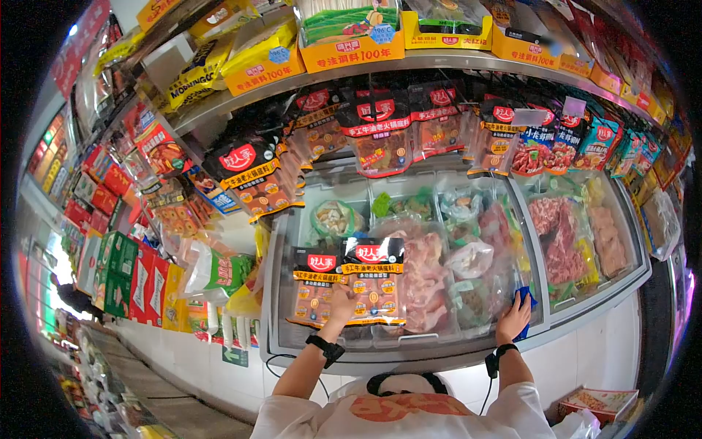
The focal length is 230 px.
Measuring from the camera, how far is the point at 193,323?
0.91 meters

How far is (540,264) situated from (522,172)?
0.991 ft

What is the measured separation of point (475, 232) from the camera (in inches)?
32.66

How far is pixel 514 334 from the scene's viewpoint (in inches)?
17.80

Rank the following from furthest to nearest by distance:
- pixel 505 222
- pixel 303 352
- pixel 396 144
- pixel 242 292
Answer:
1. pixel 505 222
2. pixel 242 292
3. pixel 396 144
4. pixel 303 352

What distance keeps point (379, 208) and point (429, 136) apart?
480 mm

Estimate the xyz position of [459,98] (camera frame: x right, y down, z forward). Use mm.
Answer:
(249, -293, 456)

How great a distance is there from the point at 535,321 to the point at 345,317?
2.005 feet

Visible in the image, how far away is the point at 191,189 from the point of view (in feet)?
1.99

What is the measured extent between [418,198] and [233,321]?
1218 mm

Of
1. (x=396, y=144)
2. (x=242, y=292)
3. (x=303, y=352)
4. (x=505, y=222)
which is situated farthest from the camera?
(x=505, y=222)

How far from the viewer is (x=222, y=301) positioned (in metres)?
0.93

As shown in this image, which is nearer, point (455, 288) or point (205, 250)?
point (455, 288)

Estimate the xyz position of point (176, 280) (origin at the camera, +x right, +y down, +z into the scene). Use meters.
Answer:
(-1.020, 0.351, 0.918)

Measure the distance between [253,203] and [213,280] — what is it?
0.46 meters

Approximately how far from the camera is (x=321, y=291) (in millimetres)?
629

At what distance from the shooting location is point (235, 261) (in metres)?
0.92

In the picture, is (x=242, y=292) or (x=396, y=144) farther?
(x=242, y=292)

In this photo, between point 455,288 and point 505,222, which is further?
point 505,222

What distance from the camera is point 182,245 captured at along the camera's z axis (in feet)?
3.73

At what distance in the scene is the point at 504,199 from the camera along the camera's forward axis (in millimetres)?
815

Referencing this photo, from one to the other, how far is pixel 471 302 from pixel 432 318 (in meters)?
0.21

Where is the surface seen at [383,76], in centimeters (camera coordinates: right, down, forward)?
(5.7, -32.5, 44.4)
